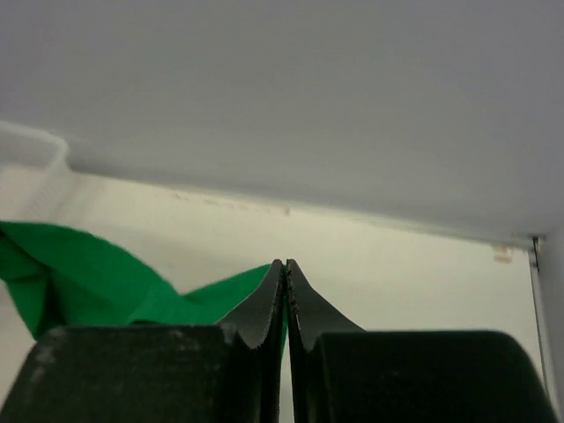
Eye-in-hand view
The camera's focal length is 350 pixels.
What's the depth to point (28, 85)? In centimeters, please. 56.8 cm
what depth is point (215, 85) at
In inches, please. 19.2 in
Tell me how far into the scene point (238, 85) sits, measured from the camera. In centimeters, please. 48.0 cm
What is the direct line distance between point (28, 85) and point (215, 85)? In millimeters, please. 340 mm
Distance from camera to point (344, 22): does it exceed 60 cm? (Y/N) N
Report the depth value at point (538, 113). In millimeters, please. 419 mm
